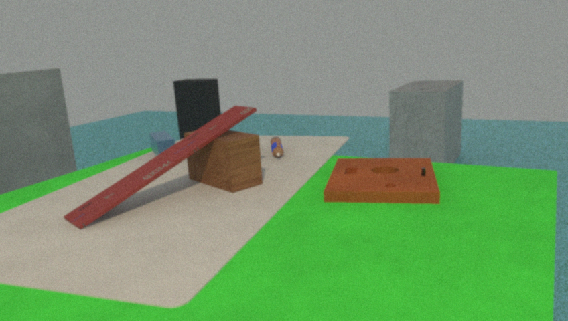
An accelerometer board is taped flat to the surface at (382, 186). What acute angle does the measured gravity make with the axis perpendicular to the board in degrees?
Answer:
around 1°
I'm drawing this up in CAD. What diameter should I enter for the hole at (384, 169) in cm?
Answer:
around 3.4 cm
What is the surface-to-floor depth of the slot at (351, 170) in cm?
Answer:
around 0.7 cm
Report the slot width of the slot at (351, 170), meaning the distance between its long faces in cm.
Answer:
around 1.5 cm
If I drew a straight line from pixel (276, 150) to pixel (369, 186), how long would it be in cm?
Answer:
around 22.5 cm
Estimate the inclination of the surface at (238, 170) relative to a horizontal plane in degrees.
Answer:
around 90°
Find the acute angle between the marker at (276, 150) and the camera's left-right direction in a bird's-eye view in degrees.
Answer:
around 87°
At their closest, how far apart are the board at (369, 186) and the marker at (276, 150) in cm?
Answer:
around 9.6 cm
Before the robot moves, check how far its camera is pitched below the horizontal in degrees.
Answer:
around 14°
